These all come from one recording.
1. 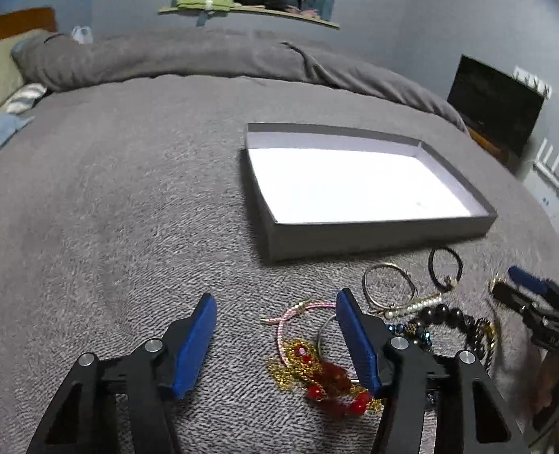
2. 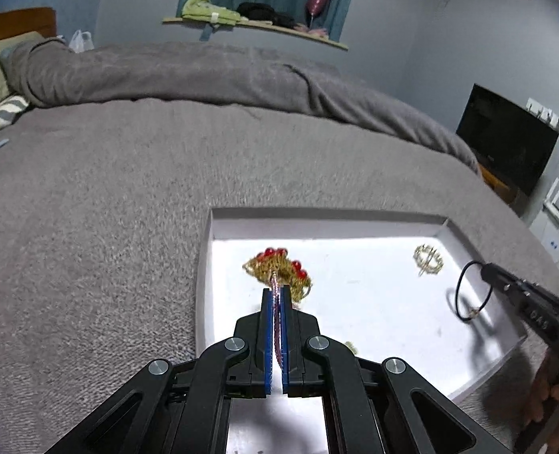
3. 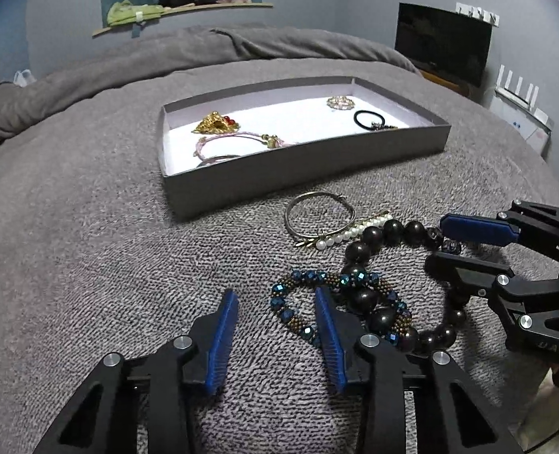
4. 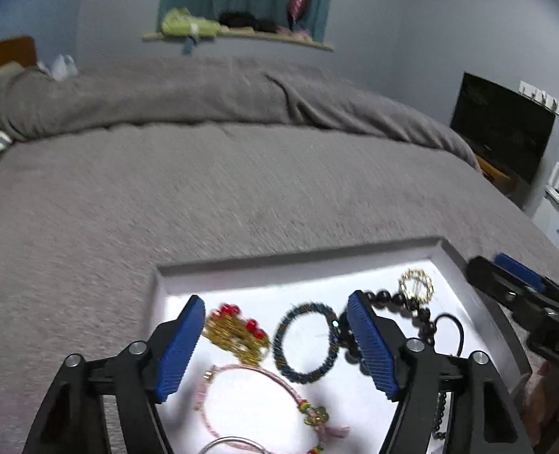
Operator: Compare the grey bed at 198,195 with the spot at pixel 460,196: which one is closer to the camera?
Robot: the grey bed at 198,195
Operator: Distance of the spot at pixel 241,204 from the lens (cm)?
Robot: approx. 30.0 cm
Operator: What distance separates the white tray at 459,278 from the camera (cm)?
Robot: approx. 21.2 cm
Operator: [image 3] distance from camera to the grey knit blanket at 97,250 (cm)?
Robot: approx. 13.8 cm
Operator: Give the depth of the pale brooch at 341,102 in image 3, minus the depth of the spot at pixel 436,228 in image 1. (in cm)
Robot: 11.9 cm
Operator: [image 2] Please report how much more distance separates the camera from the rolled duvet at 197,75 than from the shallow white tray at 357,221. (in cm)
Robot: approx. 28.8 cm
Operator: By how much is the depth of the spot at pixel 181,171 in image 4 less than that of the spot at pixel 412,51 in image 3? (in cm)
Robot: 84.6 cm
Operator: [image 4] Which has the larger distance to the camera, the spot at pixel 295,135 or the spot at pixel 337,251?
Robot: the spot at pixel 295,135
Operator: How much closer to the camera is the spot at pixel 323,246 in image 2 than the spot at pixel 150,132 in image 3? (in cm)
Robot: 3.7 cm
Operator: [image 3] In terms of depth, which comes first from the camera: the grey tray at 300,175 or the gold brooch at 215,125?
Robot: the grey tray
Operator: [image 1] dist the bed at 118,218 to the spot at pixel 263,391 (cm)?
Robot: approx. 18.4 cm
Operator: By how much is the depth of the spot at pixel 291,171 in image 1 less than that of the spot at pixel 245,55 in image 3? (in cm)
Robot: 34.4 cm
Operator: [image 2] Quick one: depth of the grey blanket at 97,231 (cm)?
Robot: approx. 19.1 cm
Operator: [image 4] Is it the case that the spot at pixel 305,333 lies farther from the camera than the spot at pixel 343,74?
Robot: no
